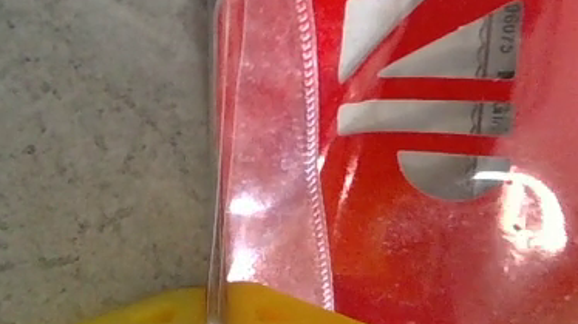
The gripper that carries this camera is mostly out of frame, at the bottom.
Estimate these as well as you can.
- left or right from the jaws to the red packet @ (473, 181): Right
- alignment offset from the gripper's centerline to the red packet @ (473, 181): Right 38 mm, then up 21 mm
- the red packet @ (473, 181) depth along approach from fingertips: 5 mm
